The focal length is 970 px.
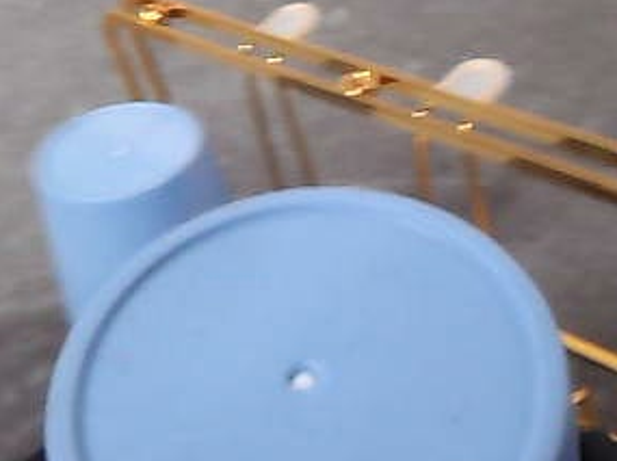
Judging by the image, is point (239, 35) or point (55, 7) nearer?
point (239, 35)

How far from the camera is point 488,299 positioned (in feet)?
0.347

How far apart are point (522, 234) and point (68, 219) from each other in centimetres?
22.1

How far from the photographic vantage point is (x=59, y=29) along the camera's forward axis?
679 millimetres

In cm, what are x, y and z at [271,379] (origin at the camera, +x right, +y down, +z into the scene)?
(-0.4, 1.6, 10.3)

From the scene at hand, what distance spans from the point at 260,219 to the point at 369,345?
24 mm

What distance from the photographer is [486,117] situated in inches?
9.84

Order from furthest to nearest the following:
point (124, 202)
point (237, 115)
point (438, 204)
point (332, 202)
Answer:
1. point (237, 115)
2. point (438, 204)
3. point (124, 202)
4. point (332, 202)

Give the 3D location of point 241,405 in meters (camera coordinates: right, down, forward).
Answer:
(-0.007, 0.018, 0.101)

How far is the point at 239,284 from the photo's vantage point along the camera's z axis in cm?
11.3

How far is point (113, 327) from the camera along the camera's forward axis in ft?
0.365

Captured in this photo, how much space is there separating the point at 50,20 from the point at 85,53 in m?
0.060

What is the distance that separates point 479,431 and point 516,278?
19mm

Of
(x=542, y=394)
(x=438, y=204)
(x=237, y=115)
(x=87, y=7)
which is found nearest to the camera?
(x=542, y=394)

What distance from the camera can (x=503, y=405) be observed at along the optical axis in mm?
97

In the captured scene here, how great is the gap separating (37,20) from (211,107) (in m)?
0.198

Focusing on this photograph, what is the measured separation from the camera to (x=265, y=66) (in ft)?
0.945

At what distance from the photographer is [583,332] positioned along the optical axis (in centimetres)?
40.0

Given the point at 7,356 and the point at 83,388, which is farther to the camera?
the point at 7,356

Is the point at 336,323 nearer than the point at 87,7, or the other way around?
the point at 336,323

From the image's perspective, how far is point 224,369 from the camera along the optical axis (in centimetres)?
10.5

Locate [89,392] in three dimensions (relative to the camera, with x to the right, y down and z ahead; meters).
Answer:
(-0.024, 0.018, 0.105)

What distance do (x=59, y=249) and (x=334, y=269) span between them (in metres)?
0.227
